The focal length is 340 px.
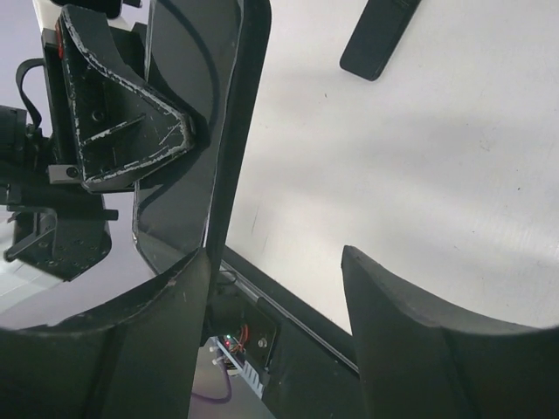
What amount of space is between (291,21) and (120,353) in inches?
23.07

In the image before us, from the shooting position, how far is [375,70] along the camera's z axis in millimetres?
398

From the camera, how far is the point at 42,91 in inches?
22.53

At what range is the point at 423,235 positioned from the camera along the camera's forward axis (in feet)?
1.112

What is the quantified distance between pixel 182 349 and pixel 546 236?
0.288 meters

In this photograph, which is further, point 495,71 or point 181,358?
point 495,71

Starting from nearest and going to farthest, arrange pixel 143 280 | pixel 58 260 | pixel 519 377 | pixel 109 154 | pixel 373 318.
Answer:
pixel 519 377, pixel 373 318, pixel 109 154, pixel 58 260, pixel 143 280

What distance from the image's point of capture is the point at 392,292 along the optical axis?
0.300ft

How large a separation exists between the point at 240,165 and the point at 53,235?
0.218m

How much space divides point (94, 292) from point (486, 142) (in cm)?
75.7

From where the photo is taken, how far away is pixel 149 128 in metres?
0.159

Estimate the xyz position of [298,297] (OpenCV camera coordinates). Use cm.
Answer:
(2.4, 11.3, 46.2)

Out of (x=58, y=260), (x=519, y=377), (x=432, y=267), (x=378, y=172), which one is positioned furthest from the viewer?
(x=378, y=172)

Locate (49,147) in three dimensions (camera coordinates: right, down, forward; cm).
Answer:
(-17.1, -4.9, 24.9)

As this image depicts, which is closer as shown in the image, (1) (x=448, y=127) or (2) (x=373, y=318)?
(2) (x=373, y=318)

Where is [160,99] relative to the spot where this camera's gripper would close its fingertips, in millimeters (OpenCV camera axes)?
(-52, -69, 2)

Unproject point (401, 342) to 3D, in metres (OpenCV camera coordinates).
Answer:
(0.027, 0.029, 0.077)

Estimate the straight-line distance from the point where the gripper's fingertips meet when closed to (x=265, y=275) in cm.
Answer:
38.1

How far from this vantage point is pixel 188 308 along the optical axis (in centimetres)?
10.7

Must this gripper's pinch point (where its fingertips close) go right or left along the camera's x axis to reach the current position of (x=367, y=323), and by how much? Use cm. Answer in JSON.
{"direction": "right", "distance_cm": 2.8}

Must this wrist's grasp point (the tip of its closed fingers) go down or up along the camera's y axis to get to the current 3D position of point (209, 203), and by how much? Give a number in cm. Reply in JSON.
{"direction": "up", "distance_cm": 2.2}

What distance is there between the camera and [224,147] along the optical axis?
0.441 feet

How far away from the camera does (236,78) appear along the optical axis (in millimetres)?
123

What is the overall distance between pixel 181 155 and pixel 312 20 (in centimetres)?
44.3

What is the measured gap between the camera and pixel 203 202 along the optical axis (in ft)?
0.484

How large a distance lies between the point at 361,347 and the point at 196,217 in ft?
0.289

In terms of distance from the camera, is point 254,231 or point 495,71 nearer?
point 495,71
